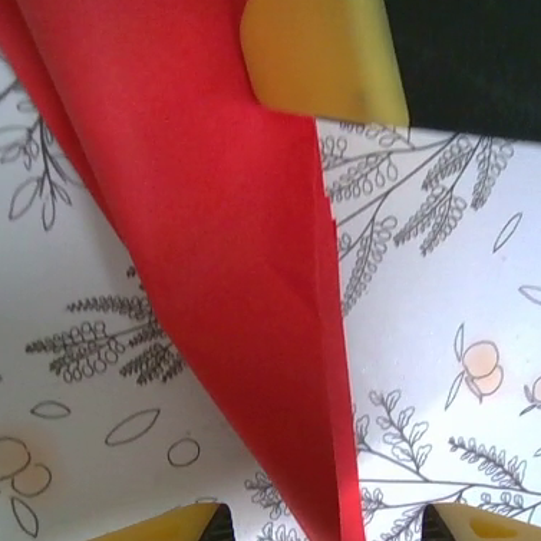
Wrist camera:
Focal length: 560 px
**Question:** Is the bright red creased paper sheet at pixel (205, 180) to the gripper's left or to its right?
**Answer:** left

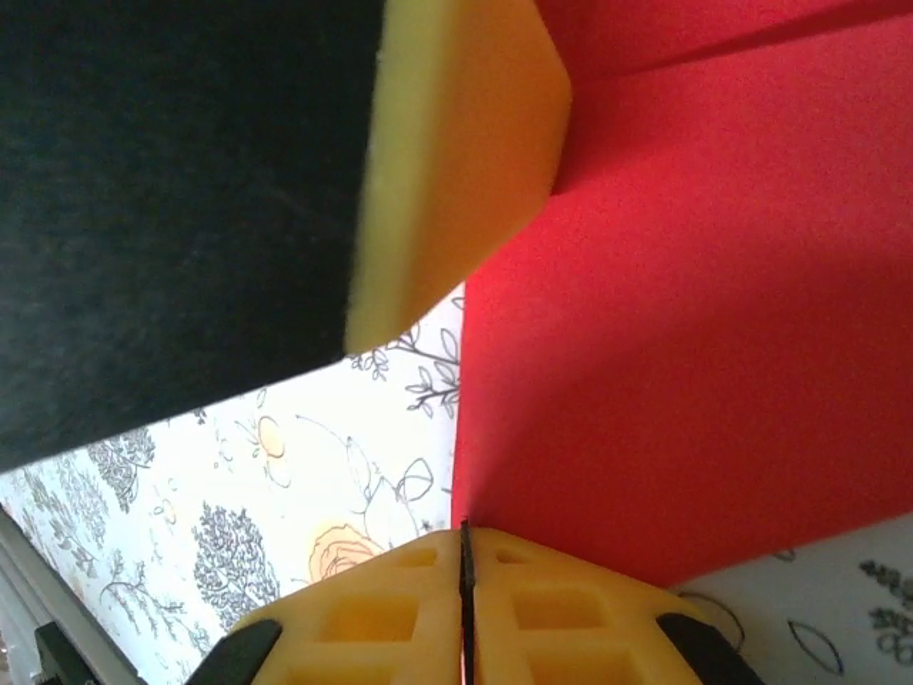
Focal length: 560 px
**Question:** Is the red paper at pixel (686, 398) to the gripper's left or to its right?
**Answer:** right

